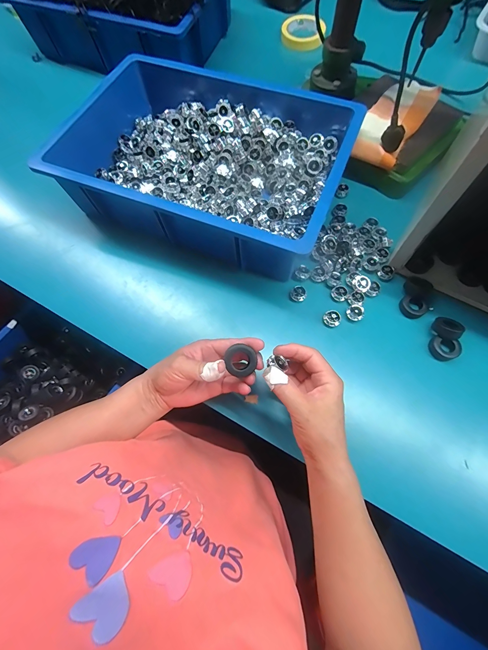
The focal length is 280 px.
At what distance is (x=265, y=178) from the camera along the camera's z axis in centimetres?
51.8

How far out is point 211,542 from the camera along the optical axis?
23.0 cm

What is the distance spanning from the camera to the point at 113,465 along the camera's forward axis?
9.91 inches

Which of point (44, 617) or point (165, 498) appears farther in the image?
point (165, 498)

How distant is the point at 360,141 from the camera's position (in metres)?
0.497

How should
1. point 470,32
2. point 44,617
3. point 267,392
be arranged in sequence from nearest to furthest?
point 44,617 < point 267,392 < point 470,32

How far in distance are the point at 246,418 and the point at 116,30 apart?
0.847 m

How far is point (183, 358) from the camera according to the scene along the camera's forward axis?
0.326 m

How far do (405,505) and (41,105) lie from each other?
1.311 metres

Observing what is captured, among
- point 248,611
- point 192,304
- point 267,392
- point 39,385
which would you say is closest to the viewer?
point 248,611

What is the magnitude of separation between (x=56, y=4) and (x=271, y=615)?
1.091 metres

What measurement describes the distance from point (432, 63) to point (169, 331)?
3.233ft

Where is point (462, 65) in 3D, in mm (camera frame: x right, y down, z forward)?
(573, -680, 738)

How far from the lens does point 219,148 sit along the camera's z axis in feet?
1.618

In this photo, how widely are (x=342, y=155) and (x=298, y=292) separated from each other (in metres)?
0.215

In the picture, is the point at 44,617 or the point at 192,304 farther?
the point at 192,304

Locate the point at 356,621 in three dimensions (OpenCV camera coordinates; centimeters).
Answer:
(10.6, 27.9, 26.5)

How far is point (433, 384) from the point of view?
1.324 ft

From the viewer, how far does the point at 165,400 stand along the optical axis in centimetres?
35.4

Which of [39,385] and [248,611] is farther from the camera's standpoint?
[39,385]

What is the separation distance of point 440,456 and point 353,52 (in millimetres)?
702

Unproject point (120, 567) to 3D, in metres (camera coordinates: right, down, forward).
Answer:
(-0.081, 0.159, 0.185)

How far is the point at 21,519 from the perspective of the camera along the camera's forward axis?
0.191 meters
